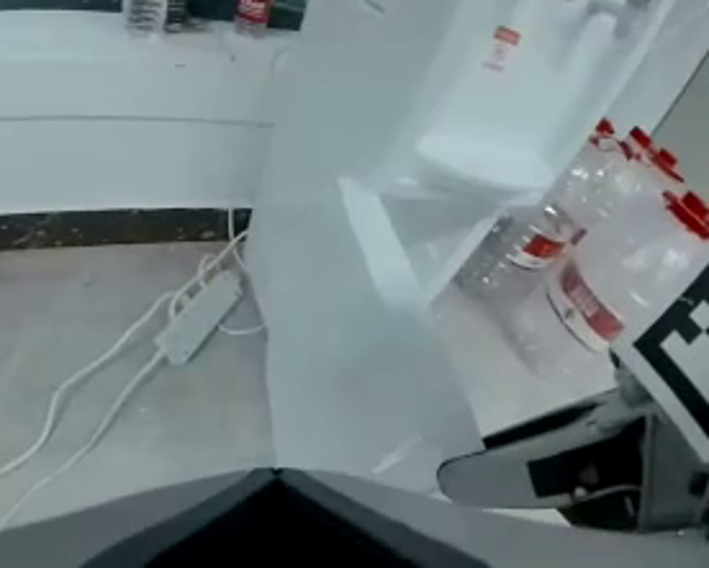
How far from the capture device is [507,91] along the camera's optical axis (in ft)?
1.241

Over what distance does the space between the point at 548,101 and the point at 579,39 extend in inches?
3.01

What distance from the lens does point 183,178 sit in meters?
0.634

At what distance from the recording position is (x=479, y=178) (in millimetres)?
397

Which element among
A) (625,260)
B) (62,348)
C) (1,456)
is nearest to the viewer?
(1,456)

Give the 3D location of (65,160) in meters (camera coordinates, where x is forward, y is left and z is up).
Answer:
(0.503, 0.457, 0.204)

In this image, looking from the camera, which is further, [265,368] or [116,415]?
[265,368]

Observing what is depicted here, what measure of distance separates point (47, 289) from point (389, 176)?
61.3 centimetres

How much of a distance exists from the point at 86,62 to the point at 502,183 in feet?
1.849

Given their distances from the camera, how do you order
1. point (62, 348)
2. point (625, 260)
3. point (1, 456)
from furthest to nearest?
point (625, 260), point (62, 348), point (1, 456)

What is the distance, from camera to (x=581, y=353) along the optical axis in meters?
0.836

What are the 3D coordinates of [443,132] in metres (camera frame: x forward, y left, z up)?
(0.383, -0.092, 0.152)

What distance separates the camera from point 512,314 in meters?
0.967

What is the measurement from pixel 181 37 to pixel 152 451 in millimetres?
666

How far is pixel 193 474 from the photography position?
1.616 feet

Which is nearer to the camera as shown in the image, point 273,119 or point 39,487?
point 39,487

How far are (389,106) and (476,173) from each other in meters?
0.115

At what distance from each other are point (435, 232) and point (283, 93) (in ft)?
1.058

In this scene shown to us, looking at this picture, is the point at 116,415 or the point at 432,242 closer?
the point at 116,415

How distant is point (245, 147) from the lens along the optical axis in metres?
0.641

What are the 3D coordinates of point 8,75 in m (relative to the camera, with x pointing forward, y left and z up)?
(0.367, 0.462, 0.297)

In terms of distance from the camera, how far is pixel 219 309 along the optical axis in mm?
654

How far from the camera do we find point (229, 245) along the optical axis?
747mm
